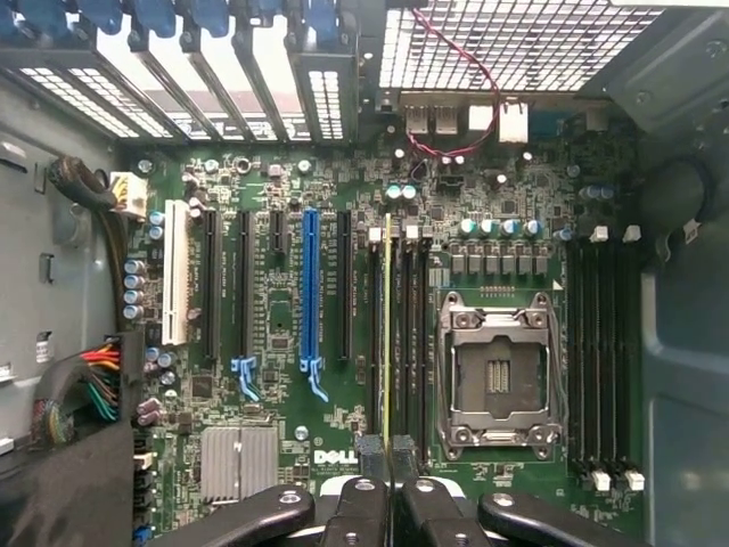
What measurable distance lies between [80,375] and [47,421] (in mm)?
25

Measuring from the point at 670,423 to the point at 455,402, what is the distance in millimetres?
124

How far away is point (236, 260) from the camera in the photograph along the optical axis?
0.276 meters

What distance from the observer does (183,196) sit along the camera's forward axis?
283 mm

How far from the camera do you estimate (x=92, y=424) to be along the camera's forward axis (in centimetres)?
24.7

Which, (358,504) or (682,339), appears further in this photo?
(682,339)

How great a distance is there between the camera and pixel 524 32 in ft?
0.635

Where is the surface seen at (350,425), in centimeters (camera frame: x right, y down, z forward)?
(-0.8, 9.1, 27.9)

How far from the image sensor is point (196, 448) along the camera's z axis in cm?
27.7

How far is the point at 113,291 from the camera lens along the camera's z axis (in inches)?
10.96

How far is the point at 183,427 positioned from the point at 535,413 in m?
0.218

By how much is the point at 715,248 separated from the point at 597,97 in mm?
105

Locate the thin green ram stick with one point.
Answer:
(387,331)

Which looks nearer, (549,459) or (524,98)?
(524,98)

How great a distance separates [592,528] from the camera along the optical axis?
8.1 centimetres

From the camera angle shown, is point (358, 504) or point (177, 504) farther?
point (177, 504)

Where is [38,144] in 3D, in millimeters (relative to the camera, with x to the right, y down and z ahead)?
(-157, -65, 214)

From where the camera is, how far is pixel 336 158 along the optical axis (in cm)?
28.6
